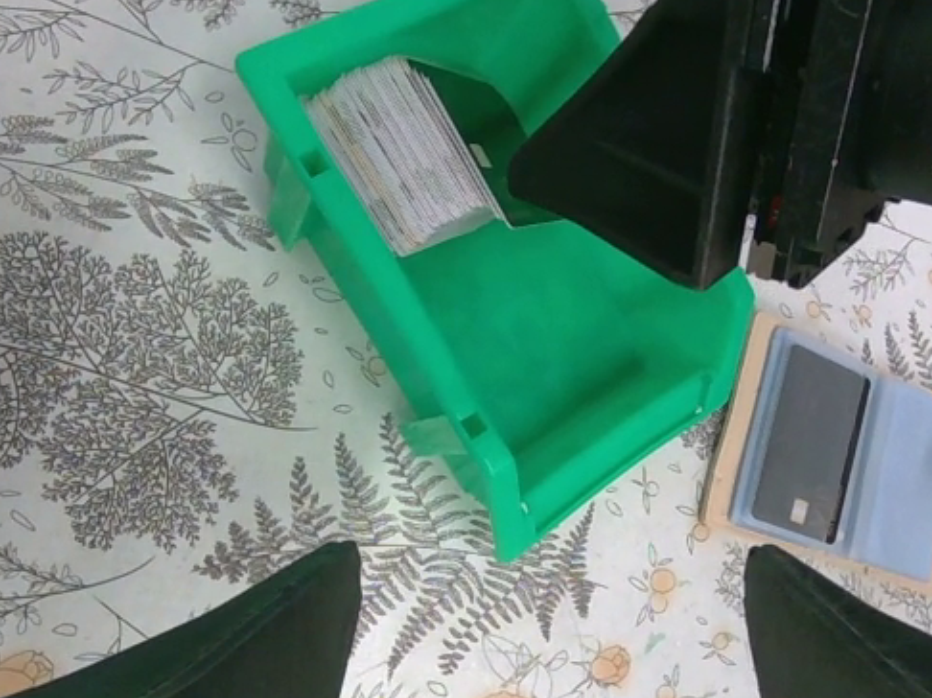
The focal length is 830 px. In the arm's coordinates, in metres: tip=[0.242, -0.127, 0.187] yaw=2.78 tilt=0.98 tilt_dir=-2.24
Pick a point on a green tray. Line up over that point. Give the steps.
Green tray: pixel (559, 355)
Spot straight below the gripper: (363, 528)
Gap right in the picture ≈ 0.080 m
Gap up in the picture ≈ 0.072 m
Picture right, in the arm's axes = (cos(yaw), sin(yaw)) = (cos(2.78), sin(2.78)) = (-0.935, 0.354)
Picture up, in the arm's axes = (-sin(yaw), cos(yaw)) = (-0.354, -0.935)
Move = gap right * picture right + gap up * picture up = 0.080 * (-0.935, 0.354) + 0.072 * (-0.354, -0.935) = (-0.100, -0.039) m
Goal = tip + move = (0.242, -0.127) + (-0.100, -0.039) = (0.142, -0.166) m
Distance to move = sqrt((-0.100)^2 + (-0.039)^2) = 0.107 m
Lined up already (within 0.02 m)? 0.107 >= 0.02, so no
